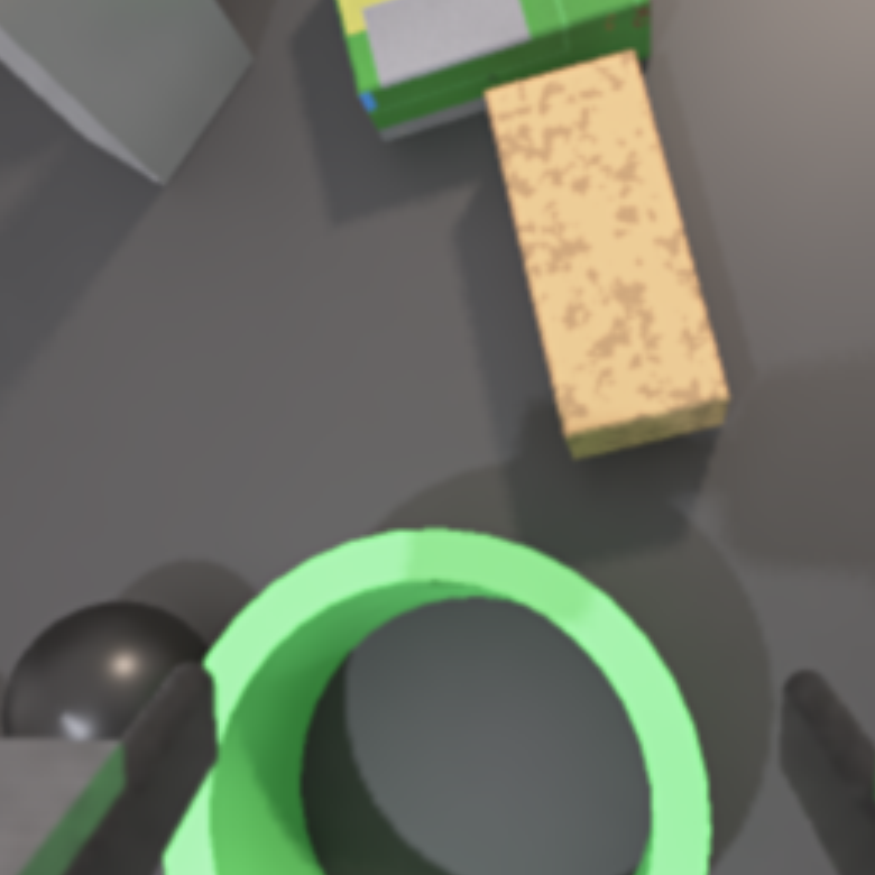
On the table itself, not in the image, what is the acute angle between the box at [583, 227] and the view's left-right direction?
79 deg

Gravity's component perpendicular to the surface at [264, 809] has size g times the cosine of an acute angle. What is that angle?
90 deg

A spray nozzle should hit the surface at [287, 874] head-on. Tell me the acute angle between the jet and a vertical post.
90 deg

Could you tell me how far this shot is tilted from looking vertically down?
17 deg

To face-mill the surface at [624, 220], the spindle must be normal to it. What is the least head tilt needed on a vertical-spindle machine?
0 deg

